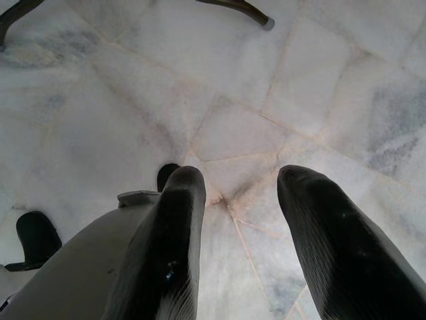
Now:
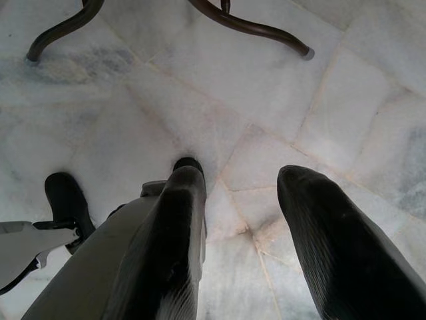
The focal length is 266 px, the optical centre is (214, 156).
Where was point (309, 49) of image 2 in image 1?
[269, 19]
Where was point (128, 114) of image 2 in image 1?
[96, 93]
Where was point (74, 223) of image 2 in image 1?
moved
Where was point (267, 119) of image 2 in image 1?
[233, 89]
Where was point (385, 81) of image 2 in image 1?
[345, 46]
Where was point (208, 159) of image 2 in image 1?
[178, 132]
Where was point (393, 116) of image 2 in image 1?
[355, 79]
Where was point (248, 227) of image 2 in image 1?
[222, 197]
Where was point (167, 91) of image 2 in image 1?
[134, 69]
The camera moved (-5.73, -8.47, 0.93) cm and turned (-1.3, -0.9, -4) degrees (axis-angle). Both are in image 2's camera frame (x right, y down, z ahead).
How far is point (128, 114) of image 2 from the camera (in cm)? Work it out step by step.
Same point in image 1: (96, 93)
Lens distortion: small
With the camera's turn undone = (96, 93) rotated by (1.3, 0.9, 4) degrees = (105, 79)
Shift in y = 79 - 114 = -35 px
Pixels from centre = 79 - 156 = -77 px
Depth = (focal length * move down - pixels from centre * move ahead) / shift = (266 * (-8.47) - (-77) * 0.93) / (-35) = (-2253.02 - (-71.61)) / (-35) = -2181.41 / (-35) = 62.3 cm
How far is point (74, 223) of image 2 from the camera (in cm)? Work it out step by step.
Same point in image 1: it moved, so can't triangulate
Depth ≈ 59.2 cm
